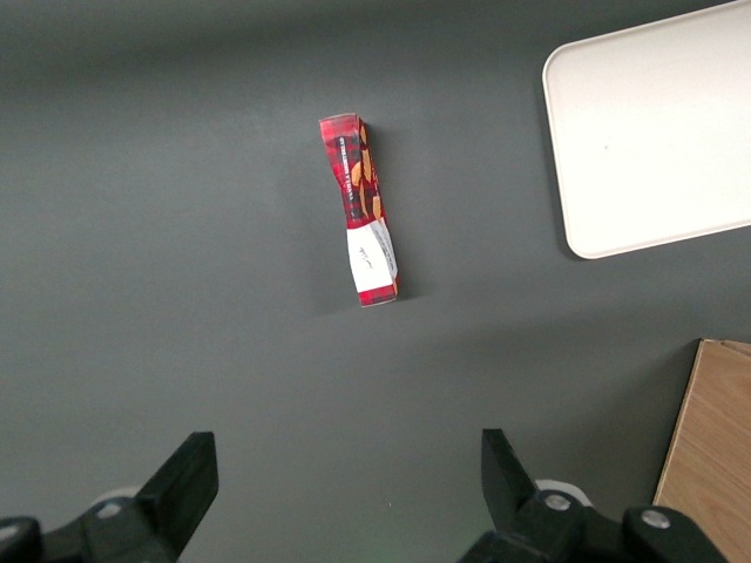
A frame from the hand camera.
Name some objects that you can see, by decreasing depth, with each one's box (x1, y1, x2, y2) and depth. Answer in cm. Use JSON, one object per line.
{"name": "white tray", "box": [543, 0, 751, 258], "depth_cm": 56.2}
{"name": "red snack packet", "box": [320, 114, 398, 306], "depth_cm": 50.8}

